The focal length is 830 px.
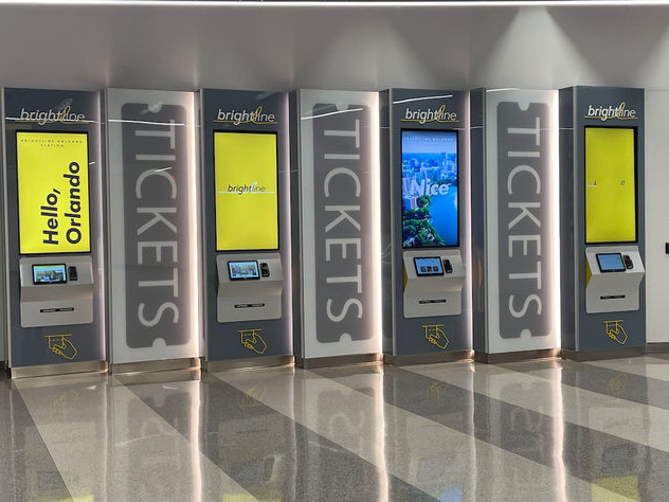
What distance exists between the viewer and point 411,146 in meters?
8.73

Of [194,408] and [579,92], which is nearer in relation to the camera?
[194,408]

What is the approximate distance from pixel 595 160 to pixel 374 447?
5008 millimetres

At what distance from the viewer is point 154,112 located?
8.32m

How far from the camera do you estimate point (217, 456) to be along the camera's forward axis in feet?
16.7

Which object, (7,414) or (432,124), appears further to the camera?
(432,124)

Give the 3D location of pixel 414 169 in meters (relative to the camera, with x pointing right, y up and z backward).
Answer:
(0.84, 0.85, -8.74)

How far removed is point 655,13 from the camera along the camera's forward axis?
31.5 ft

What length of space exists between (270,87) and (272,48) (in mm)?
426

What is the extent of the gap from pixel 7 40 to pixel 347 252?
4.05 meters

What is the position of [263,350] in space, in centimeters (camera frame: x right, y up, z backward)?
(-74, -103, -868)

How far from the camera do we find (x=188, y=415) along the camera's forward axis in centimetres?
640

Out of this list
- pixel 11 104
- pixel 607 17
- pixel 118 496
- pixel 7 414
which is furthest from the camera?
pixel 607 17

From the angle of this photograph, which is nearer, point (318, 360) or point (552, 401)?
point (552, 401)

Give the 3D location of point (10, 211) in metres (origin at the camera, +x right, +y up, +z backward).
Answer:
(-3.11, 0.38, -8.02)

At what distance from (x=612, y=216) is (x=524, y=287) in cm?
124

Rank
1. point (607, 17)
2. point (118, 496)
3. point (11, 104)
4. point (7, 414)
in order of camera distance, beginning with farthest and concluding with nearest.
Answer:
point (607, 17) → point (11, 104) → point (7, 414) → point (118, 496)

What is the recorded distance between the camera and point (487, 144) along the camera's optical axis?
884 centimetres

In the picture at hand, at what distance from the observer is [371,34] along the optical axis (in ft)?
30.7

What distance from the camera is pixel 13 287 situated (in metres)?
8.07

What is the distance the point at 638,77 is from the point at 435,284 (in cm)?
352

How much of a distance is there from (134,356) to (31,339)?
1002 millimetres

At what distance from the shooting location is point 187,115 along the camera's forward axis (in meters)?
8.47
